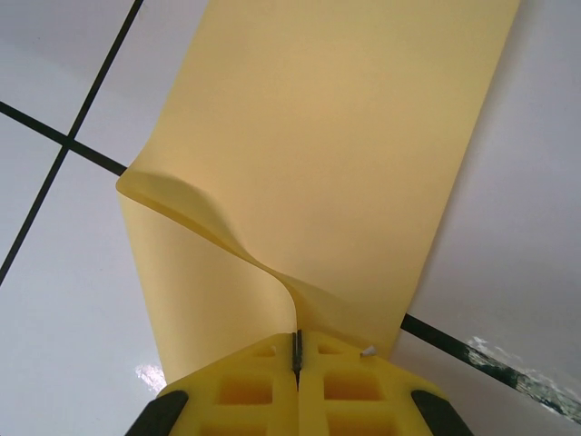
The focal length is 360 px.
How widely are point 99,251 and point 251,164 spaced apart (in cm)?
6.1

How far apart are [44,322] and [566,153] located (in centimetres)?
16.4

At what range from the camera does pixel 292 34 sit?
0.112 m

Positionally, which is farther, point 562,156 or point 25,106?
point 25,106

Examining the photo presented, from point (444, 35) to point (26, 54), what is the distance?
0.160 meters

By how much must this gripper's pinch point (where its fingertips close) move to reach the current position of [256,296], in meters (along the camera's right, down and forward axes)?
(-0.012, -0.013, 0.010)

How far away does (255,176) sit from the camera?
108 mm

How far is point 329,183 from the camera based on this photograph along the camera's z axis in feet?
0.332

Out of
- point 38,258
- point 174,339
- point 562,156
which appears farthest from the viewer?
point 38,258

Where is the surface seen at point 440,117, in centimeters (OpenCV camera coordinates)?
(4.0, -2.8, 9.5)

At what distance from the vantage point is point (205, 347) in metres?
0.105

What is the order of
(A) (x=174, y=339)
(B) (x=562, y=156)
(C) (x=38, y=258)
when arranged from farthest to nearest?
(C) (x=38, y=258) > (A) (x=174, y=339) > (B) (x=562, y=156)

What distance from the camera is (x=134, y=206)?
0.118 m

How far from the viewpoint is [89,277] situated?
120mm

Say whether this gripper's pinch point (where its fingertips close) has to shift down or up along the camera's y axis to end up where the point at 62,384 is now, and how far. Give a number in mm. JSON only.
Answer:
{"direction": "down", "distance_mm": 19}

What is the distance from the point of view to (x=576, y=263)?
82mm

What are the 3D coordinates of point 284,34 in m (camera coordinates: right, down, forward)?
(-0.002, -0.059, 0.113)

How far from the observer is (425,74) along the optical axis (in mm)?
98

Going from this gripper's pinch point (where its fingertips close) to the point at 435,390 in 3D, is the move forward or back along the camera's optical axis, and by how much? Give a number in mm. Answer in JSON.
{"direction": "back", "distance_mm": 30}

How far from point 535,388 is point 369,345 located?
0.038 m

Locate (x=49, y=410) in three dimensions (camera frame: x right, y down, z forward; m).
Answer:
(-0.079, 0.062, 0.116)

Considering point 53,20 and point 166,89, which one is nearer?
point 166,89

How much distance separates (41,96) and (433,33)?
14.4 cm

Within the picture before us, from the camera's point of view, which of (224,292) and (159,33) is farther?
(159,33)

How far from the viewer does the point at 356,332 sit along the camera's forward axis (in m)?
0.093

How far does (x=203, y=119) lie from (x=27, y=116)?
0.263 ft

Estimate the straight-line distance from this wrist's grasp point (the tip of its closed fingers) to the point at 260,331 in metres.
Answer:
0.014
